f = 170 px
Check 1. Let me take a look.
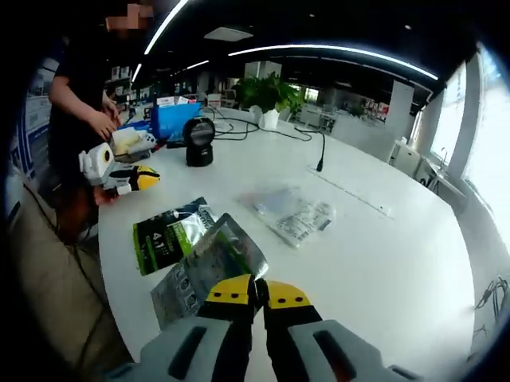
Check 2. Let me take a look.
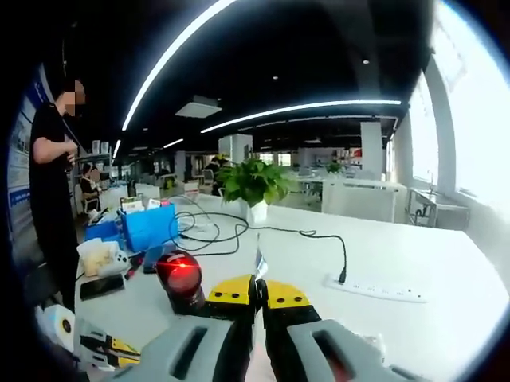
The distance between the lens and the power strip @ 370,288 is 12.2 inches.
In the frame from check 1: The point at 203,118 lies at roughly 15.4 inches from the camera.
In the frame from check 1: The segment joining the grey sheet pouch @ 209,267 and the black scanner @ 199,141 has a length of 14.7 inches.
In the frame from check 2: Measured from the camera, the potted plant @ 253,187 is 29.3 inches away.
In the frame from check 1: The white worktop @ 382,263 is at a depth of 9.4 inches.
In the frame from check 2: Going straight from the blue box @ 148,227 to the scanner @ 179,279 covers 14.6 inches.
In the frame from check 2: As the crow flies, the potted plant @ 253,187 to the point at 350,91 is 134.4 inches.
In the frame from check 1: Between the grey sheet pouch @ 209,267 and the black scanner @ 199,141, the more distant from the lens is the black scanner.
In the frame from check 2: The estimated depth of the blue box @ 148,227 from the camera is 19.6 inches.
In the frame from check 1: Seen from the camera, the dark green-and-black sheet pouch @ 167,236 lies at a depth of 9.3 inches.
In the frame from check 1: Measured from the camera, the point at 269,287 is 3.5 inches away.
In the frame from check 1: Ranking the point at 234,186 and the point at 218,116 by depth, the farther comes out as the point at 218,116.
